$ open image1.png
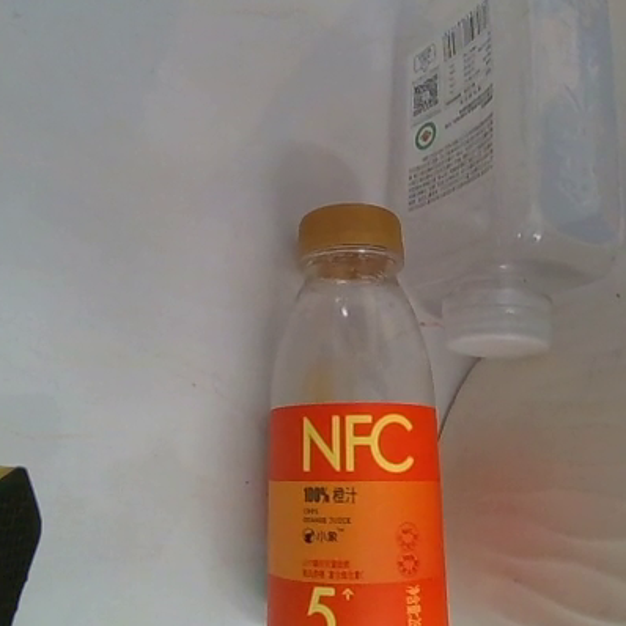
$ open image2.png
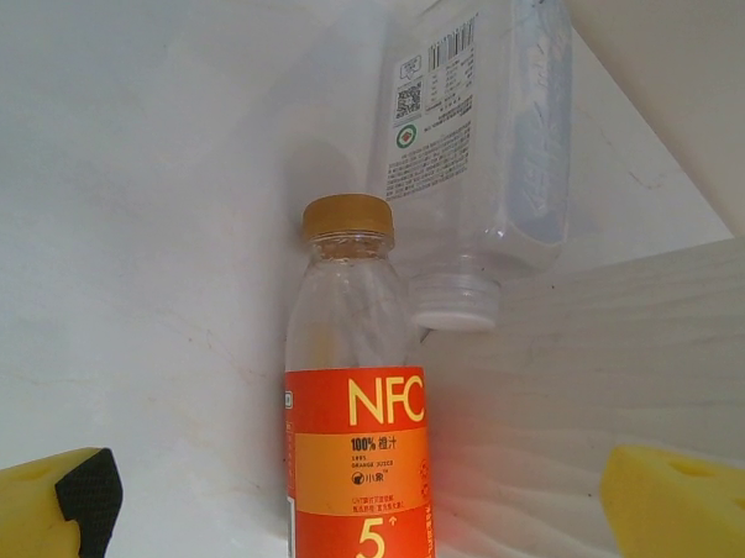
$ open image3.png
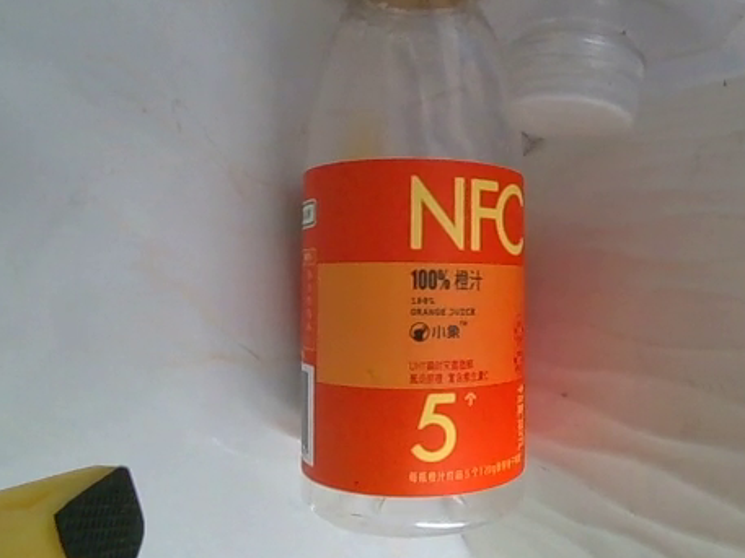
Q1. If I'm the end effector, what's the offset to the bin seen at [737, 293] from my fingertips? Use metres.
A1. right 0.064; up 0.003; forward 0.057

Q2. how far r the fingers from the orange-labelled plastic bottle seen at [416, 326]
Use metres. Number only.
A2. 0.051

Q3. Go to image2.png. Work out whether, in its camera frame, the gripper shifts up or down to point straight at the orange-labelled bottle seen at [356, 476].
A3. down

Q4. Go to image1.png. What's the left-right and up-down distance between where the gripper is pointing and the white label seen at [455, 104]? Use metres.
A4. right 0.048; up 0.022

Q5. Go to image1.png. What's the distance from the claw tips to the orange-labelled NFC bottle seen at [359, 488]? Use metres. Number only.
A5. 0.097

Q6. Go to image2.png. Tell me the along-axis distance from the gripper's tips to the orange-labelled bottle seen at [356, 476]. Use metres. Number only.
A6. 0.055

